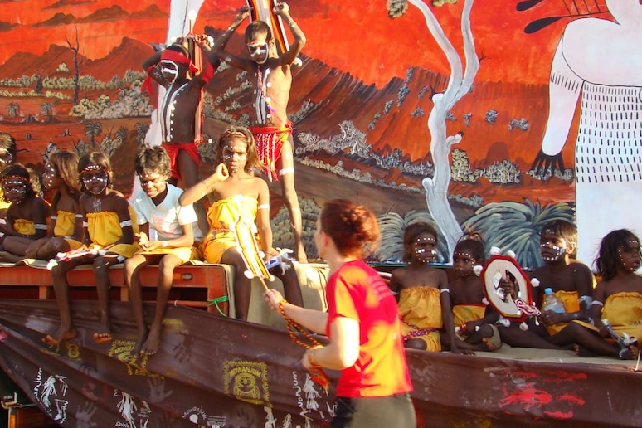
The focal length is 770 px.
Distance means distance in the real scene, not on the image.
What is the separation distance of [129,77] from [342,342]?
242 inches

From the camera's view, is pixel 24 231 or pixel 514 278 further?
pixel 24 231

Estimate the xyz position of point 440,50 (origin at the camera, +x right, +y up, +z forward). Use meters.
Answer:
(1.07, 1.47, 6.85)

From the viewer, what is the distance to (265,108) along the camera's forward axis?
5897 millimetres

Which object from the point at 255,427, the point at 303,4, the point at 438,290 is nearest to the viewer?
the point at 255,427

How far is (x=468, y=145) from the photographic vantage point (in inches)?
267

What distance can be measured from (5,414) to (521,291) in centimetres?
338

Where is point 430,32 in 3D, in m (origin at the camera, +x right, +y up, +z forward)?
(0.99, 1.63, 6.89)

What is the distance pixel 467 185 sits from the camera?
6.80m

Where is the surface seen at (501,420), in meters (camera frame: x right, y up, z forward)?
(0.77, -0.88, 3.26)

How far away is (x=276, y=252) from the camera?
4.85m

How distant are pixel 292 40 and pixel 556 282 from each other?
3704 millimetres

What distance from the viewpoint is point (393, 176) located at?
7039mm

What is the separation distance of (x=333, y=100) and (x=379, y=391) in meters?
4.81

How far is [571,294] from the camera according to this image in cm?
479

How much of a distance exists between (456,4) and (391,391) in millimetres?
4849

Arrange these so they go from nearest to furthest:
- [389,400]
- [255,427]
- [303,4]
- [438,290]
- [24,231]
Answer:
[389,400] → [255,427] → [438,290] → [24,231] → [303,4]

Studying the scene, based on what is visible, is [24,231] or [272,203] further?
[272,203]

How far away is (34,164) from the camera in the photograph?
8524 mm

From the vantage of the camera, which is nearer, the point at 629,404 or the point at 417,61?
the point at 629,404

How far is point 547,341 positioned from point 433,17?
135 inches

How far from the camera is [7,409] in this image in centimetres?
497

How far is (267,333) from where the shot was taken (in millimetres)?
3890
